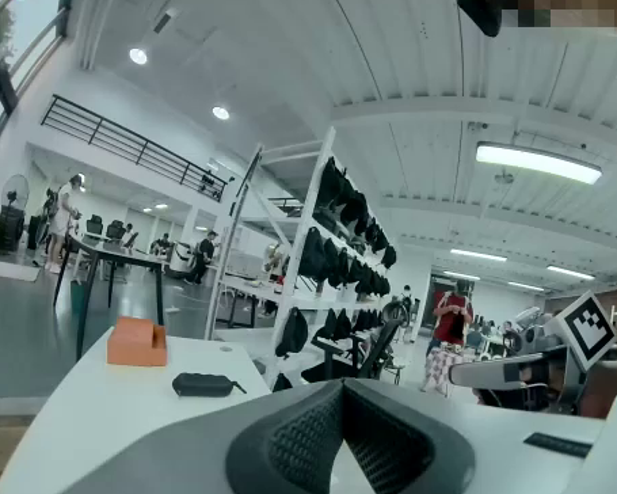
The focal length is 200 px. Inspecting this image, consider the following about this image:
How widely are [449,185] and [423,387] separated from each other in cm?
302.5

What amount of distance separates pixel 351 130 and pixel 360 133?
105 mm

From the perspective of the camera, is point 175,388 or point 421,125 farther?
point 421,125

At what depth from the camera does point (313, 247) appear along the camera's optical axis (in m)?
1.032

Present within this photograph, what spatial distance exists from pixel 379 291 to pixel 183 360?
195.5cm

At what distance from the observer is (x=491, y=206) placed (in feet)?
8.567

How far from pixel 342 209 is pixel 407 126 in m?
1.476

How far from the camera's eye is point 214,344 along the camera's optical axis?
2.802ft

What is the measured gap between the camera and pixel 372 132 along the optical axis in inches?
90.04

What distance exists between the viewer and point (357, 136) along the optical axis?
2450 mm

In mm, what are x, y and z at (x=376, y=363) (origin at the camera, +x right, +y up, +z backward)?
(484, -842, -1281)

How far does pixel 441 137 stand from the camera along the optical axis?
75.00 inches

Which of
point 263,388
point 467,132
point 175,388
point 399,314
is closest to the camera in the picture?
point 175,388

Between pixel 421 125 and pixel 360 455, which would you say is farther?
pixel 421 125

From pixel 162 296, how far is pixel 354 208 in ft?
5.519

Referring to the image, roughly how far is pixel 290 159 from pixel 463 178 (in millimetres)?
2443

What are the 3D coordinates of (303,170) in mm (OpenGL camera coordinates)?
(-44, 539, -1431)

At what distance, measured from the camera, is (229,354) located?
0.780 meters

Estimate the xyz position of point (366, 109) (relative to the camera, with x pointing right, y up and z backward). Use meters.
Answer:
(0.530, 1.379, -1.826)

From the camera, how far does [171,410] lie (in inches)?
14.24

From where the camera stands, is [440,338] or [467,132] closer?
[467,132]

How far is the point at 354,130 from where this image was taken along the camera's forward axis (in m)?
2.369

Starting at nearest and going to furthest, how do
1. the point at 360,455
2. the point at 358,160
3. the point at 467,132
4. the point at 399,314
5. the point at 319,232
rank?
1. the point at 360,455
2. the point at 319,232
3. the point at 399,314
4. the point at 467,132
5. the point at 358,160
